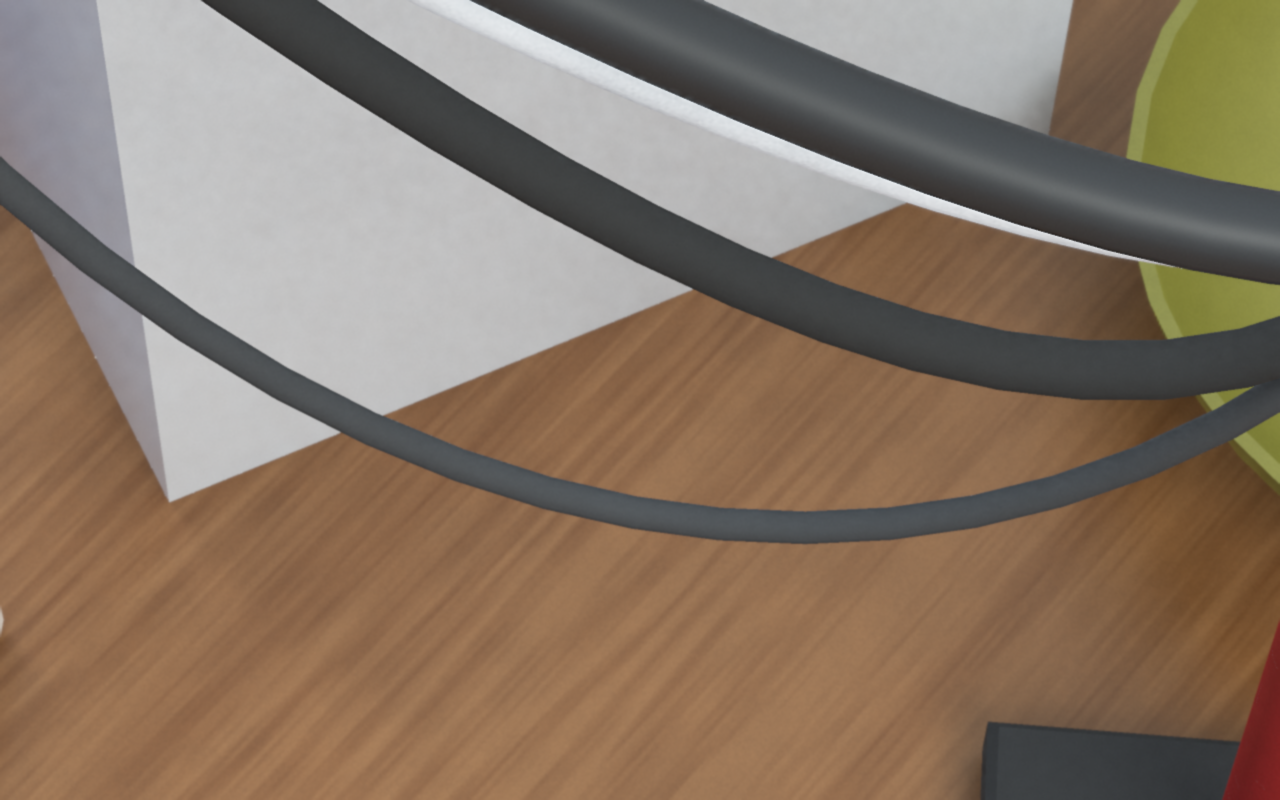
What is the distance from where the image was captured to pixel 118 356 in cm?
80.7

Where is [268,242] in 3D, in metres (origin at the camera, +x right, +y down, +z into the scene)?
(-0.068, -0.029, 0.761)

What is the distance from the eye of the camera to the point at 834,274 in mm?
851

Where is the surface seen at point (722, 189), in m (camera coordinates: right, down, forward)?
(0.016, -0.042, 0.822)

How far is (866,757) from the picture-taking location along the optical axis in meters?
0.792

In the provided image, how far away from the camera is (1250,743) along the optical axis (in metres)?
0.700

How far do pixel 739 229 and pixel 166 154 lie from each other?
15.3 centimetres

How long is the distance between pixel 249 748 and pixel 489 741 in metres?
0.046

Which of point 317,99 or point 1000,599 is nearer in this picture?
point 317,99

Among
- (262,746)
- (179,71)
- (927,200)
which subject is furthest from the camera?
(262,746)

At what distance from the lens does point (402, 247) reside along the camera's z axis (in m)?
0.784

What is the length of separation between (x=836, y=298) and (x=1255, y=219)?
0.064 metres

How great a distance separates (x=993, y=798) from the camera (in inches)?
30.38

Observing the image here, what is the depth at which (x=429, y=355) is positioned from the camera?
32.28 inches

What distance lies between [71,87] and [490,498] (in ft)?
0.438

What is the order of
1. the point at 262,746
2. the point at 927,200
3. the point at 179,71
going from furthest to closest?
the point at 262,746, the point at 179,71, the point at 927,200

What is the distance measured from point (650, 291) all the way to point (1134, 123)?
10.4cm

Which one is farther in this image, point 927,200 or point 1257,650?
point 1257,650

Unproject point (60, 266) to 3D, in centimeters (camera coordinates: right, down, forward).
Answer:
(-11.7, -2.7, 83.3)

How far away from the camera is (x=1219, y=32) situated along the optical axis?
2.768ft

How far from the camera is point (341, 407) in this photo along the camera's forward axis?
63.5 centimetres

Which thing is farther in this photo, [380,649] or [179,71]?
[380,649]

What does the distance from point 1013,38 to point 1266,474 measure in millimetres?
109
